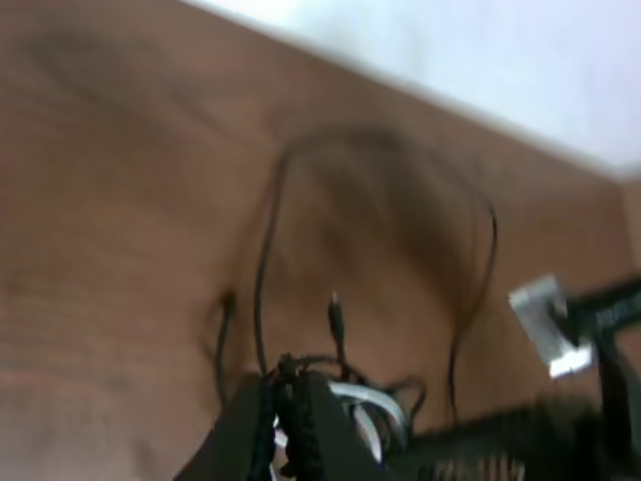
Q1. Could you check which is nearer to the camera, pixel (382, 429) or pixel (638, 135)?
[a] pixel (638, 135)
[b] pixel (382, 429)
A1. b

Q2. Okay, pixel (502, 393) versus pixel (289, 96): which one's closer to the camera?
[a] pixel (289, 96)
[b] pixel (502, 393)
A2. a

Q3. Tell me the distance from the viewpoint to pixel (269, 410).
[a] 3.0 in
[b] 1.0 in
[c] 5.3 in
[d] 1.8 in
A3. a

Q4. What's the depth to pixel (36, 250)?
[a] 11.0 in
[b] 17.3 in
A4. a

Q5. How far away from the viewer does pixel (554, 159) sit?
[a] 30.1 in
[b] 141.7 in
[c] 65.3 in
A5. a

